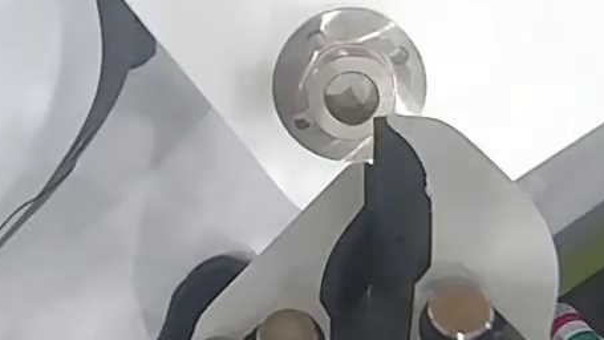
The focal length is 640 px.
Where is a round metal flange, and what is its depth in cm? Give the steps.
Location: (348, 67)
Endpoints: (285, 126), (404, 35)
Size in the image = √((404 − 285)² + (126 − 35)²) = 150 px
True size ≈ 5.5 cm
Distance = focal length × true size / size in the image = 640 × 5.5 / 150 = 23.5 cm
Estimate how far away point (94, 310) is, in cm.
92.9
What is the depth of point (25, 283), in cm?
90.3
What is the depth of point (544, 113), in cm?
24.5
